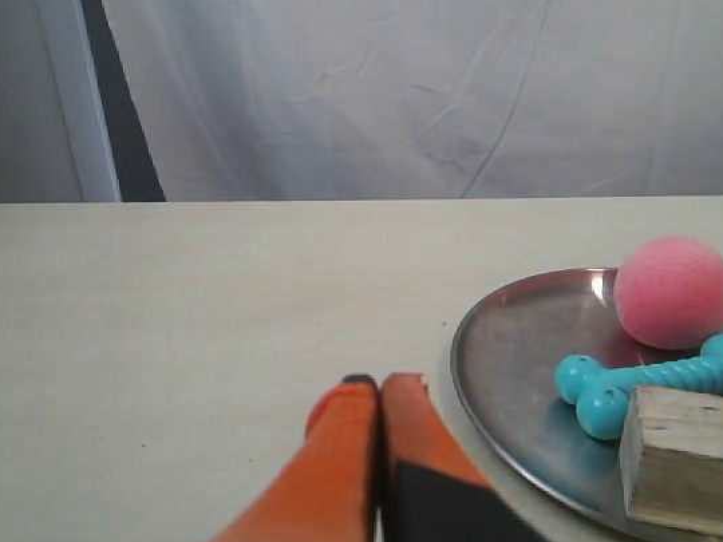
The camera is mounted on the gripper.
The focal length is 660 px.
Which one's further back, the surface at <202, 209> or the surface at <342, 193>?
The surface at <342, 193>
Which is the closer of the two, the surface at <430, 313> or the surface at <40, 501>?
The surface at <40, 501>
Along the viewing direction, how far away is the surface at <26, 268>? Round it. Say it as you would aloud.
Sixty centimetres
